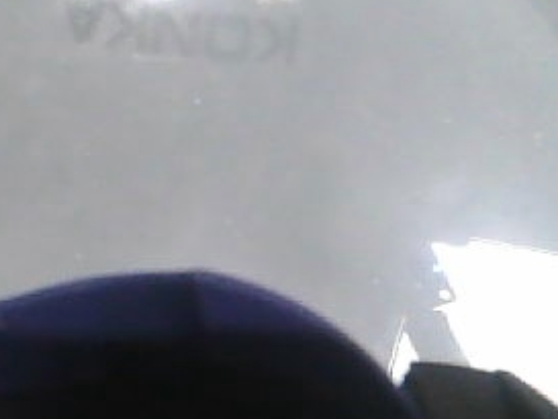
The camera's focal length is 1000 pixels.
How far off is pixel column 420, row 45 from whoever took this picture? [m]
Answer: 0.143
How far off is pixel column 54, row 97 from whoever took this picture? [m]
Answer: 0.138
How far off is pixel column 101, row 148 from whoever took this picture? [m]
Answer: 0.141
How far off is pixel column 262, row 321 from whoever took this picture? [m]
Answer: 0.127
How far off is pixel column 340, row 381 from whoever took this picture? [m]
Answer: 0.129
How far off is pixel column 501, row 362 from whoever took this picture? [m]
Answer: 0.157
